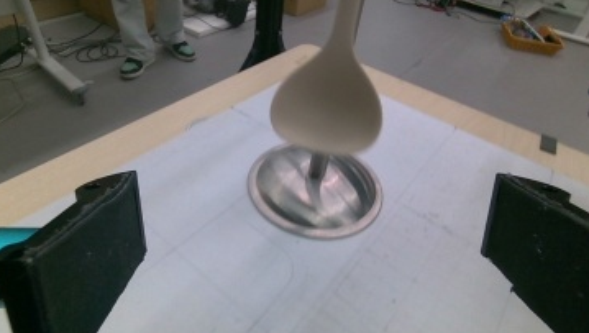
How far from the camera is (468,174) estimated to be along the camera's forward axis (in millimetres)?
446

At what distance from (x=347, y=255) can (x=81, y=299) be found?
11.59 inches

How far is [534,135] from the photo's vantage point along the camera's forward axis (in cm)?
55.9

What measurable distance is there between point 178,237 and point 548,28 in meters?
3.231

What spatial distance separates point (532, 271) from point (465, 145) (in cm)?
44.9

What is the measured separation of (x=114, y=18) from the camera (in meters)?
2.108

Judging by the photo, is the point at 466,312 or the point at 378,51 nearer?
the point at 466,312

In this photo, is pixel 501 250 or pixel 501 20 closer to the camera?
pixel 501 250

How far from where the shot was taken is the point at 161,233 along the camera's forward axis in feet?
1.077

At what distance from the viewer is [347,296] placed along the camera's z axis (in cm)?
30.4

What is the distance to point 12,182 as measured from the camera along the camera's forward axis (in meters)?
0.356

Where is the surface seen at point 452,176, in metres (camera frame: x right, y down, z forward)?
(0.190, 0.012, 0.439)

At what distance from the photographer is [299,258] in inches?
12.88

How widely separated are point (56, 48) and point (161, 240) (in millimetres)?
2117

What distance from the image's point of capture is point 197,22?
225.2 cm

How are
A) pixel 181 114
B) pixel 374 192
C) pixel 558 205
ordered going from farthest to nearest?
pixel 181 114 > pixel 374 192 > pixel 558 205

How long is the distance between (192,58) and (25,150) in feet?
3.166

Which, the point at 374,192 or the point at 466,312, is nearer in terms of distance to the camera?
the point at 466,312

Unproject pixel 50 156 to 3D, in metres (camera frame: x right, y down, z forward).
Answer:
(-0.917, -0.037, 1.284)

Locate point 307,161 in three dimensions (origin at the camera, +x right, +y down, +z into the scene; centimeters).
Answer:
(1.5, -0.6, 41.9)

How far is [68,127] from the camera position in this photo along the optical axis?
141.9 centimetres

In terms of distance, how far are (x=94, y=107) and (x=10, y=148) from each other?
365 mm

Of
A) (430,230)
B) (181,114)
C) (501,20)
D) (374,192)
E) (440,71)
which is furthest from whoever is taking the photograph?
(501,20)
